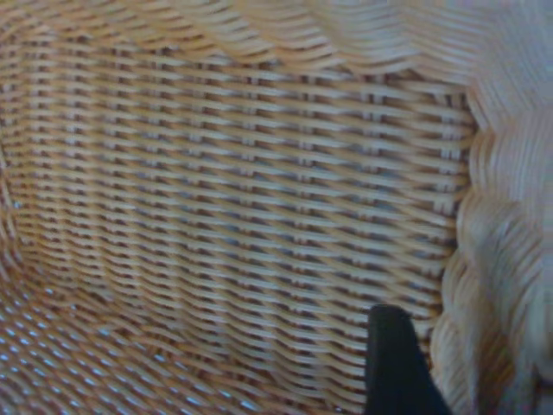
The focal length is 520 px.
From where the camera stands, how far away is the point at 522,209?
15.5 cm

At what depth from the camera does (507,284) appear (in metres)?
0.162

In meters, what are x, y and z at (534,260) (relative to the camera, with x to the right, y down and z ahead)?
(0.078, 0.014, 0.157)

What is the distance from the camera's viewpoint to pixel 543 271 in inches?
6.14

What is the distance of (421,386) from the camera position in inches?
3.54

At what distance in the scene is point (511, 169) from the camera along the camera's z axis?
0.153 metres

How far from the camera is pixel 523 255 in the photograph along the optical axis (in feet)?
0.519

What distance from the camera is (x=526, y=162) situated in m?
0.151

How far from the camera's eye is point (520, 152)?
0.151 metres

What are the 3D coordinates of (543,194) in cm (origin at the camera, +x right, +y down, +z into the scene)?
(7.7, -0.5, 15.1)

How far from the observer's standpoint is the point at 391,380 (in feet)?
0.300
